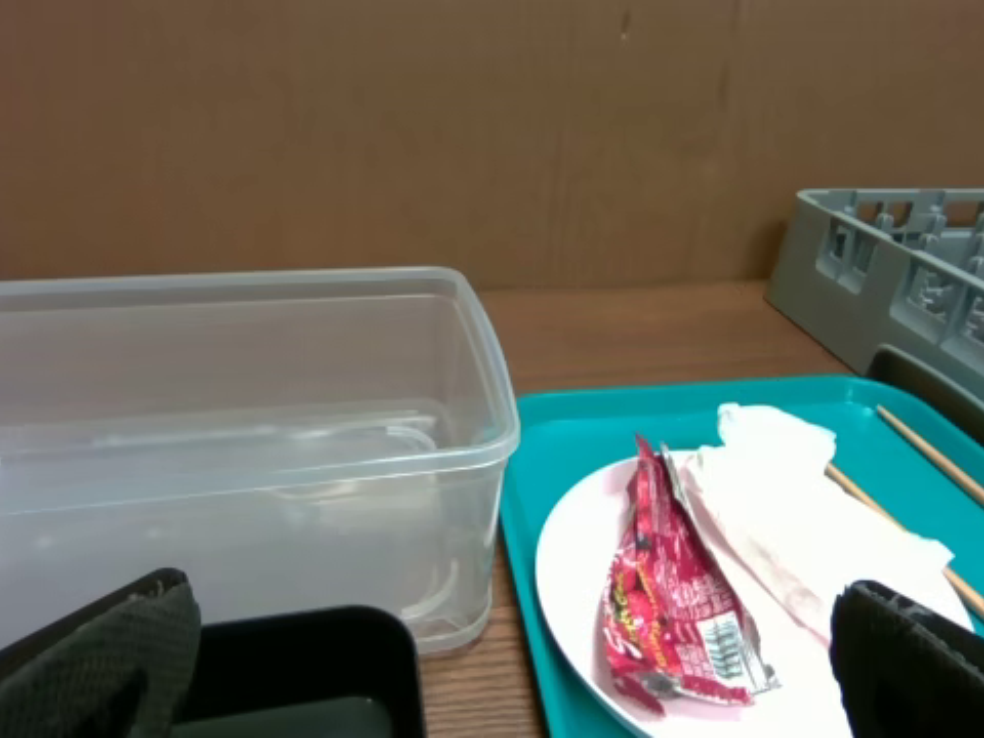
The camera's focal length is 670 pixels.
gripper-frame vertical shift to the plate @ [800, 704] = Down by 16.1 centimeters.
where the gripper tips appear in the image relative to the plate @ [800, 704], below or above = Above.
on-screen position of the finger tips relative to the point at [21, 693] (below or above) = Above.
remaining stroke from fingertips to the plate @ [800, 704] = 10.6 centimeters.
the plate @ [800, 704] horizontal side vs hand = Right.
